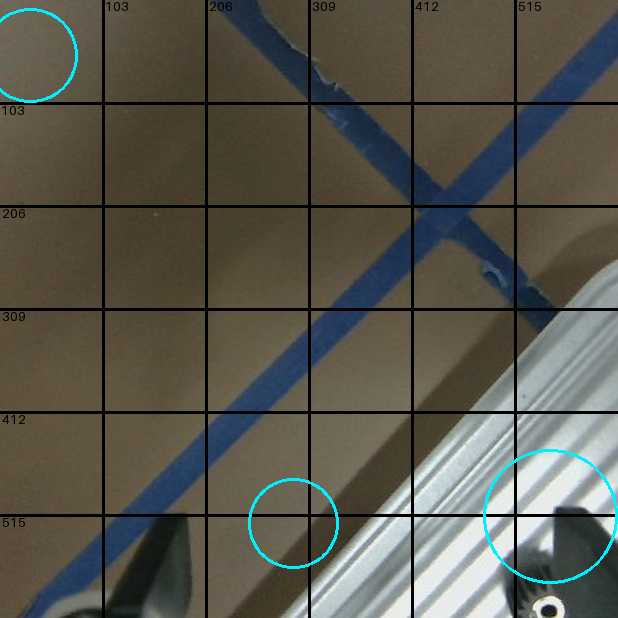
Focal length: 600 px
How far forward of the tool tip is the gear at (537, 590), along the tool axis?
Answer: Estimated 1.5 cm.
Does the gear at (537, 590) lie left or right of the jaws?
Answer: Right, no doubt.
